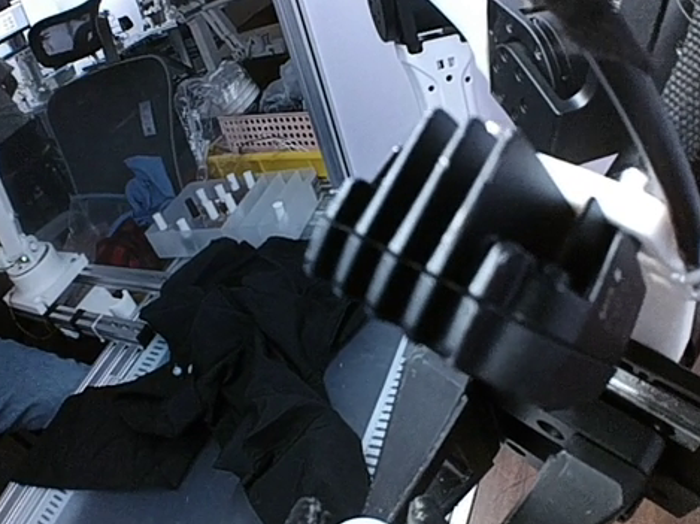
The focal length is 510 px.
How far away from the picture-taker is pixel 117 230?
4.138ft

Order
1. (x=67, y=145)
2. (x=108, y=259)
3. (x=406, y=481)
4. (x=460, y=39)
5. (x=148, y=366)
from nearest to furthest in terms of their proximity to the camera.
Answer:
(x=406, y=481) → (x=460, y=39) → (x=148, y=366) → (x=108, y=259) → (x=67, y=145)

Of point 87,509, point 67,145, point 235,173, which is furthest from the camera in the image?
point 67,145

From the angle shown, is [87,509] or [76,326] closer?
[87,509]

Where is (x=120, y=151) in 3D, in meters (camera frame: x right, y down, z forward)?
(-0.648, -0.307, 1.305)

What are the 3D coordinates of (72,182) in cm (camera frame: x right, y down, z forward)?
(-86.5, -24.2, 140.5)

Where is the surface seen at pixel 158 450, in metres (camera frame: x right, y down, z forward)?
(-0.224, 0.221, 0.539)

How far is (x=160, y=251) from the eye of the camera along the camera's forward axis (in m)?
0.877

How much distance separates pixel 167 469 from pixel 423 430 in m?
0.501

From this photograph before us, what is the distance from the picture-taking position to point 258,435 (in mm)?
463

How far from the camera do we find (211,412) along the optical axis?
53.7 centimetres

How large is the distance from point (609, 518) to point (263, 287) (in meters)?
0.586

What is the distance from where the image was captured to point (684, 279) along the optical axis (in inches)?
2.58

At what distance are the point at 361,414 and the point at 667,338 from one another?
467 mm

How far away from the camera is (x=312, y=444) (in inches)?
17.65

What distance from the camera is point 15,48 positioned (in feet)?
8.476

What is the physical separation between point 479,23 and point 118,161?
4.314ft

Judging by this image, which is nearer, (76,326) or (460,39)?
(460,39)

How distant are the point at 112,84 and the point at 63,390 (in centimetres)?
89.8

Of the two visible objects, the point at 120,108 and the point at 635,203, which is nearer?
the point at 635,203

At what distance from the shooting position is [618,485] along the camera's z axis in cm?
8.9

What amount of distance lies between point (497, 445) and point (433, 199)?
0.428ft

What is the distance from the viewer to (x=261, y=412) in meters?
0.480
